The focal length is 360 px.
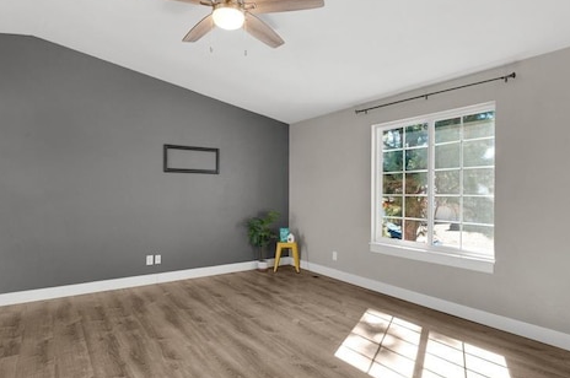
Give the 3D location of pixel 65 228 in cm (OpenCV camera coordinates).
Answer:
(-275, 51, 449)

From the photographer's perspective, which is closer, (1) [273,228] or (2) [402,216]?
(2) [402,216]

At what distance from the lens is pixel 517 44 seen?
2997 mm

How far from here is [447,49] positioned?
10.5 ft

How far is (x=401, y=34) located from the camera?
10.3 ft

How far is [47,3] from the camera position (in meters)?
3.57

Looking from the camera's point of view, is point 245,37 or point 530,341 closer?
point 530,341

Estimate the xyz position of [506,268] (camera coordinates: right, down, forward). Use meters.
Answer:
(2.07, 0.74, 3.27)

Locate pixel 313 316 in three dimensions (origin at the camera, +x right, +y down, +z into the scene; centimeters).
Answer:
(30, 134, 368)

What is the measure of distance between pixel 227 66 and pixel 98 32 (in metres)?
1.44

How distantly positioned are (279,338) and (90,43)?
4045 mm

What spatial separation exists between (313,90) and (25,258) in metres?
4.07

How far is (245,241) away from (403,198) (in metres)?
2.66

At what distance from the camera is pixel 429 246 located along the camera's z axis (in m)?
4.04

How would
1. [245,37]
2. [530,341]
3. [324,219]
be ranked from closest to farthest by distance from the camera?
[530,341] < [245,37] < [324,219]

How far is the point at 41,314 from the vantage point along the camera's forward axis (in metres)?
3.79

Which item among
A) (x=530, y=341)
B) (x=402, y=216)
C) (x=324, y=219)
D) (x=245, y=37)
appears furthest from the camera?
(x=324, y=219)

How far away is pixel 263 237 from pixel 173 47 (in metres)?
3.08

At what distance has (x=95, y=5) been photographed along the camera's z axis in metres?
3.51

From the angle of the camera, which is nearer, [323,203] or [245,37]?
[245,37]

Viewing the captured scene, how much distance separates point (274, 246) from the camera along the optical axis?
6.17 meters

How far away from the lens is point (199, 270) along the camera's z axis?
537 cm

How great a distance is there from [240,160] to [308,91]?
1750 millimetres
